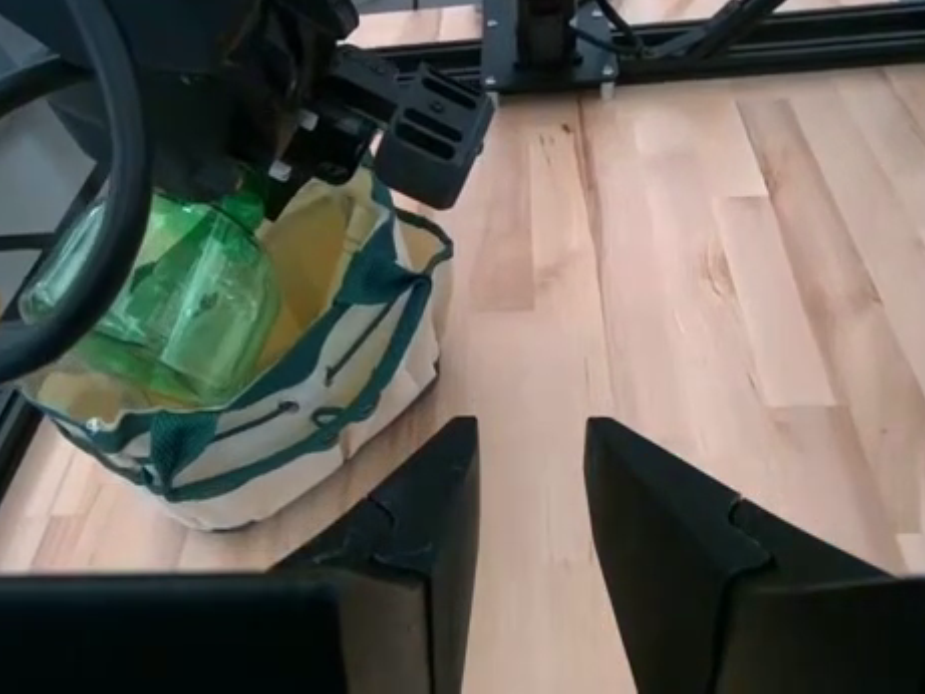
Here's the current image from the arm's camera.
The bottle is positioned to the gripper's left.
The along-axis distance from the fingertips to the bottle works out to 177 millimetres.
